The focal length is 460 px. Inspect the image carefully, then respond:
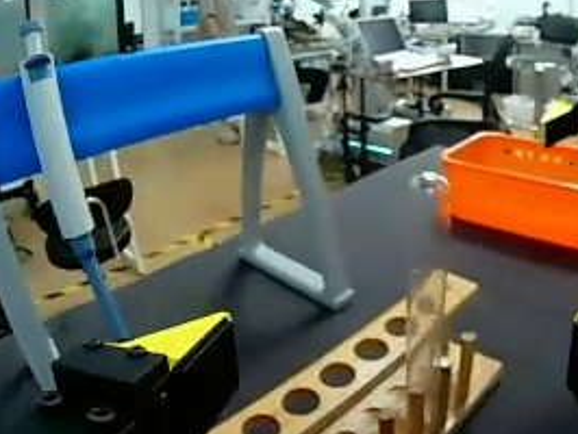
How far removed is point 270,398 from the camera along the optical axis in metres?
0.255

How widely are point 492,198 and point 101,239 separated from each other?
1.160m

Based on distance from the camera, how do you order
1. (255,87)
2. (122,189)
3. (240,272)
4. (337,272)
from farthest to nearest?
(122,189), (240,272), (337,272), (255,87)

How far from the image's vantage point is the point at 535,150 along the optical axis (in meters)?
0.602

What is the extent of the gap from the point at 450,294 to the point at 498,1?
221.93 inches

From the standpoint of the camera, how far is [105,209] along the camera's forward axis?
1.251 metres

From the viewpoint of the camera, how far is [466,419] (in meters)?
0.310

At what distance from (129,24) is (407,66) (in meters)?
4.596

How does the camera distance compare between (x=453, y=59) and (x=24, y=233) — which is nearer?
(x=453, y=59)

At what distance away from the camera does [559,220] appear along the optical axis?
19.08 inches

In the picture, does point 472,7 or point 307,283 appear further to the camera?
point 472,7

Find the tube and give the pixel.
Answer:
(426,335)

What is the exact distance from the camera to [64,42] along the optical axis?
5.001m

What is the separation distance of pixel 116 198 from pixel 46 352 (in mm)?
1064

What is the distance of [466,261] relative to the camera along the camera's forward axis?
50.9cm

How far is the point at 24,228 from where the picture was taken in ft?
8.555

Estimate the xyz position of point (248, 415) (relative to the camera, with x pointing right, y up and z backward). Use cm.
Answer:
(-2.7, -11.2, -24.6)

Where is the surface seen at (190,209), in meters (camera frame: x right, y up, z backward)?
(-0.594, 0.034, -2.729)
